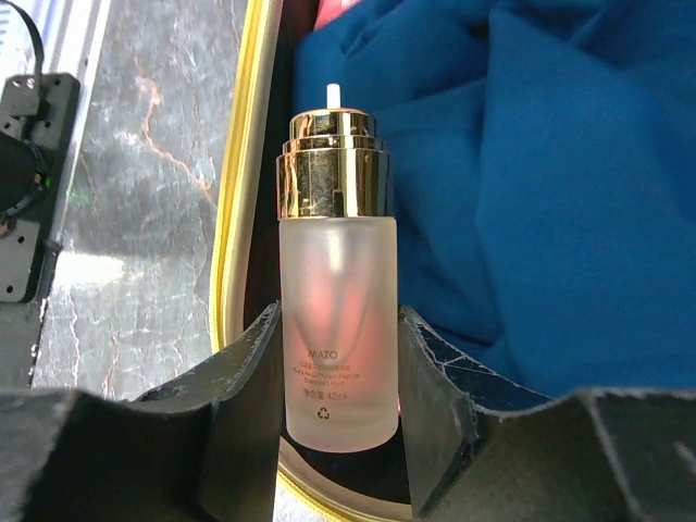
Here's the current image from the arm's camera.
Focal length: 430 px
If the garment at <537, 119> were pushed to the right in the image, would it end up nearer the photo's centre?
no
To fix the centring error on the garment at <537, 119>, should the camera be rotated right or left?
right
